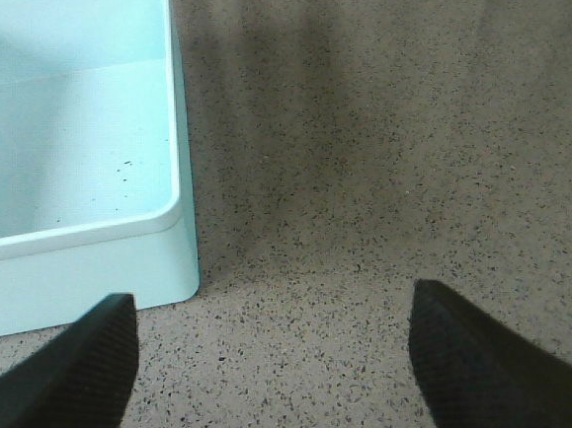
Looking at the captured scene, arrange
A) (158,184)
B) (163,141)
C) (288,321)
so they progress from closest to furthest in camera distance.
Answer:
(288,321) < (158,184) < (163,141)

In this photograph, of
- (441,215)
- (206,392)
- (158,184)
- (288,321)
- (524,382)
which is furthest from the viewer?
(158,184)

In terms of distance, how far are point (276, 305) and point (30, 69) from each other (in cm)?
37.1

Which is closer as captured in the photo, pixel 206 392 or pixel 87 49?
pixel 206 392

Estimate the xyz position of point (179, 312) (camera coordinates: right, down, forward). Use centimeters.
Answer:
(-7.0, 6.5, 32.4)

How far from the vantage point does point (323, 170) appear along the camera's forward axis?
1.299 ft

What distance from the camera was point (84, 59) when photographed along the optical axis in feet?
1.628

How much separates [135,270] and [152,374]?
6.8 cm

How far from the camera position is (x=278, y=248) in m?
0.351

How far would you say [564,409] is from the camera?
0.066 m

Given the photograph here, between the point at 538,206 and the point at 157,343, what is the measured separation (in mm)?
285

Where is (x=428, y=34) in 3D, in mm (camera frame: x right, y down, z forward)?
(150, -191, 507)

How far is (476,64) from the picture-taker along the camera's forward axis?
1.539 feet

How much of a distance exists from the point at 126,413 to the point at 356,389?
5.21 inches

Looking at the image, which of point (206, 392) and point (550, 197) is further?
point (550, 197)

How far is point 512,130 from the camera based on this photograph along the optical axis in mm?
409

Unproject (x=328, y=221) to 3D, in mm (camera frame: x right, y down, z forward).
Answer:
(32, 6, 363)

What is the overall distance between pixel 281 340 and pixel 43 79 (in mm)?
382

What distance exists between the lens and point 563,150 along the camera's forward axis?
15.37 inches

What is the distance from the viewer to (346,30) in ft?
1.720

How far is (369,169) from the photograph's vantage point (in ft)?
1.290

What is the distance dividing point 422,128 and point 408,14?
0.618 ft

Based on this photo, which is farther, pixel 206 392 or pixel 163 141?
pixel 163 141
